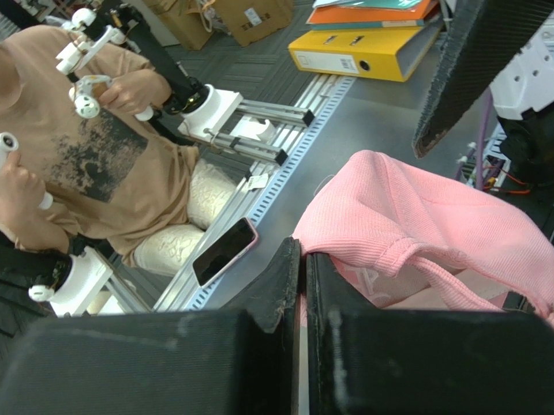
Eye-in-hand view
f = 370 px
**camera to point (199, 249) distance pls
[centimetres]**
81.3 centimetres

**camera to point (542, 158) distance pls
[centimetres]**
40.4 centimetres

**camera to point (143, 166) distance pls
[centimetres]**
100.5 centimetres

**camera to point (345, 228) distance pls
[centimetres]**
13.2 centimetres

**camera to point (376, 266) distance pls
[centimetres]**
12.8 centimetres

